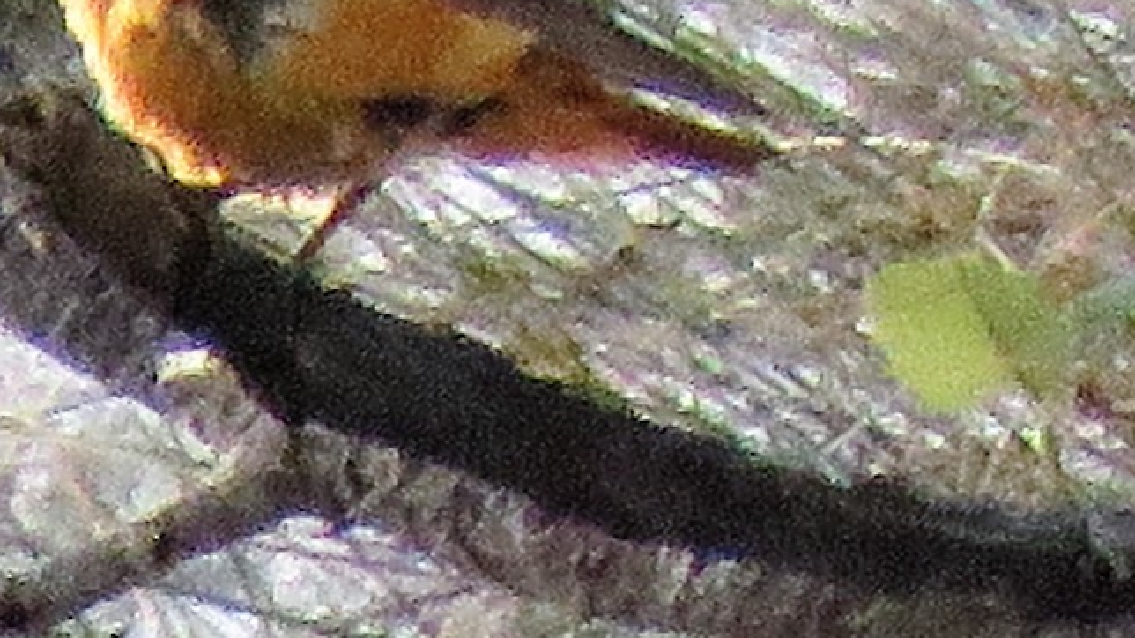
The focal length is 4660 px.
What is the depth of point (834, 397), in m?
1.220
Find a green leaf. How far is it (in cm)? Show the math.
Position in the image: (966, 328)
Edge pixels: (866, 305), (1070, 355)
Apparent span = sqrt((1070 - 866)**2 + (355 - 305)**2) = 210 px
Physical span ~ 3.9 cm
Distance from the camera = focal length * physical span / apparent span = 4660 * 3.9 / 210 = 86.5 cm
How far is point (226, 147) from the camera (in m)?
1.050
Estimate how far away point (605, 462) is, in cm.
87.1
